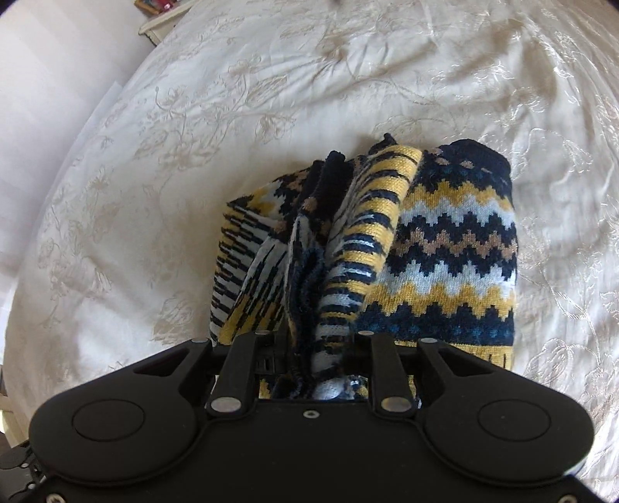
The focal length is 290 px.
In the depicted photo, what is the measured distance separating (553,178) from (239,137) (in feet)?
1.090

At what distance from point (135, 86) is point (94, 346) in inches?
21.00

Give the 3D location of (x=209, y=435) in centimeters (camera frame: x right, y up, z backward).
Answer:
(-2.0, -3.6, -4.6)

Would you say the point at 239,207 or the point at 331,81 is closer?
the point at 239,207

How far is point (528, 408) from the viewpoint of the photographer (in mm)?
45

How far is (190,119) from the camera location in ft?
1.137

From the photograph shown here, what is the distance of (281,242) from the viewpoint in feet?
0.730

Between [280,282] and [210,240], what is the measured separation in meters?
0.096

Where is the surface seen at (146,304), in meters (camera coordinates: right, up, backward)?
(-0.173, -0.051, -0.260)

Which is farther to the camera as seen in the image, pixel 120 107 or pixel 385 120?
pixel 120 107

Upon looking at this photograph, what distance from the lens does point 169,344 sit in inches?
9.52

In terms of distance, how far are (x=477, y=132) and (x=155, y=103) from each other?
0.481 meters

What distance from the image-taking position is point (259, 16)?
1.404 ft

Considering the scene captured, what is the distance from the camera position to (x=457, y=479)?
34 mm

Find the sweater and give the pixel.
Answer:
(444,240)

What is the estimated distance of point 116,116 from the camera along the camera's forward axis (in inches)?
16.42

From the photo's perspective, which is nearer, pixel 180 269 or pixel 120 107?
pixel 180 269

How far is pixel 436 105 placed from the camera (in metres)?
0.250
